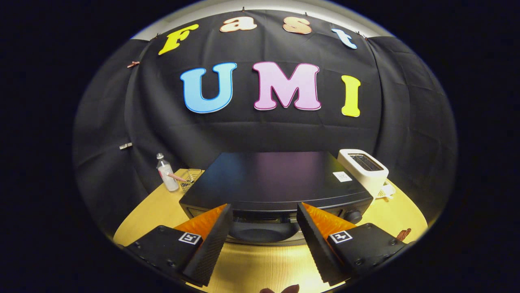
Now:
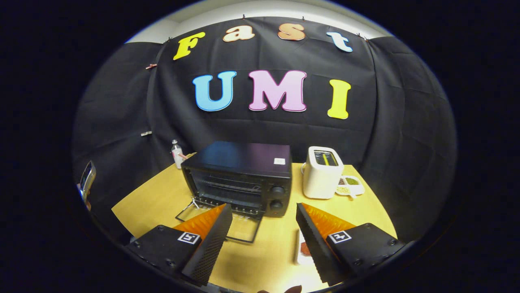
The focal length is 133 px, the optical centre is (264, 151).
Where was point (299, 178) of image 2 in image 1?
hidden
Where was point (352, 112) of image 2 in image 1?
[362, 110]
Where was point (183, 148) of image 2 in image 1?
[171, 163]
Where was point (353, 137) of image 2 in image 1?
[365, 136]
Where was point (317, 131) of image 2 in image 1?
[333, 132]
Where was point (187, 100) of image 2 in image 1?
[174, 101]
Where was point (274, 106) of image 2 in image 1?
[286, 104]
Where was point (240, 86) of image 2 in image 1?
[241, 81]
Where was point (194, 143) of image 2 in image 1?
[185, 156]
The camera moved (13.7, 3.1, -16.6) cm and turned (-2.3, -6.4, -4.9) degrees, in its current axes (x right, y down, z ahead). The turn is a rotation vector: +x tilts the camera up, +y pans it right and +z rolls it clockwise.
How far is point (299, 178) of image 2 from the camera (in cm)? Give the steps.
In image 1: hidden, so can't triangulate
Estimated depth ≈ 59.0 cm
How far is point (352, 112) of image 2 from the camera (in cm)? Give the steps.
In image 1: (362, 110)
Lens distortion: too large to triangulate
Estimated depth ≈ 71.9 cm
